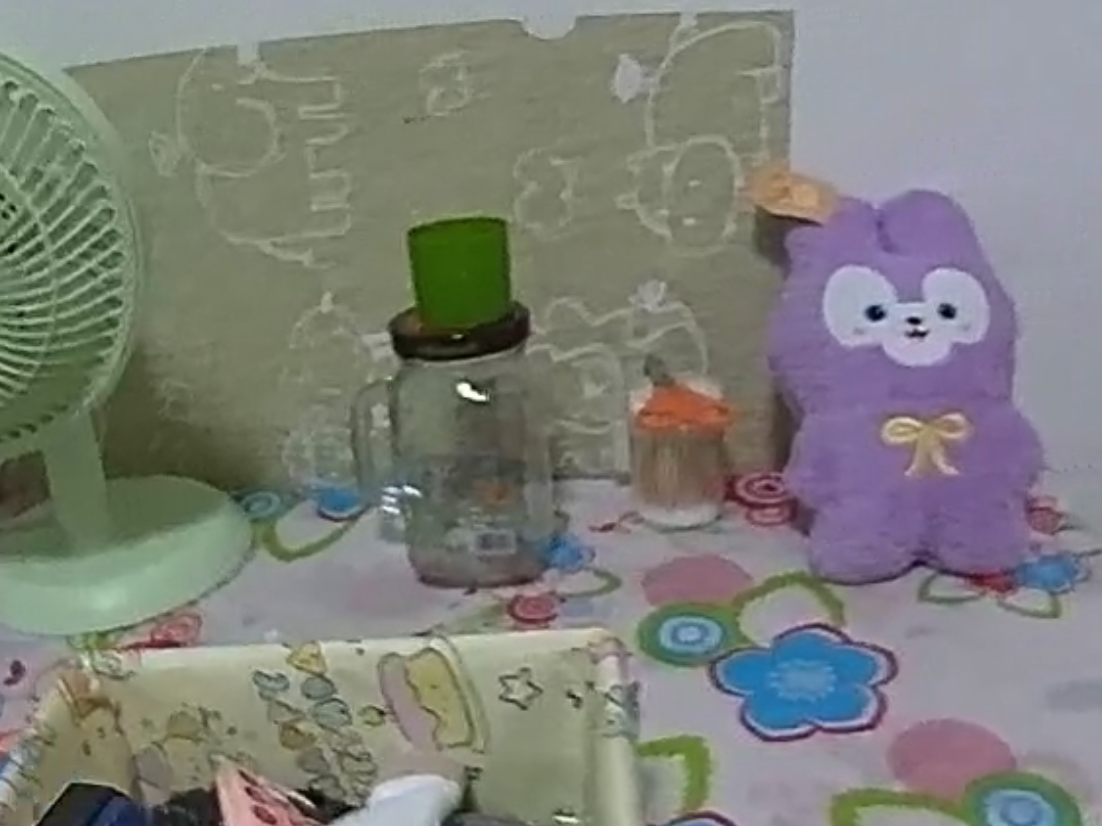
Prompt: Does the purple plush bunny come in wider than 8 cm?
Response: Yep

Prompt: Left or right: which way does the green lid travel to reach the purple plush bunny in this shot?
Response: Right

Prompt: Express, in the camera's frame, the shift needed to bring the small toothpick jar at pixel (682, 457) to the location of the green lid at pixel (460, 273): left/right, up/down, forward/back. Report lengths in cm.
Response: 10.9 cm left, 9.0 cm up, 8.8 cm back

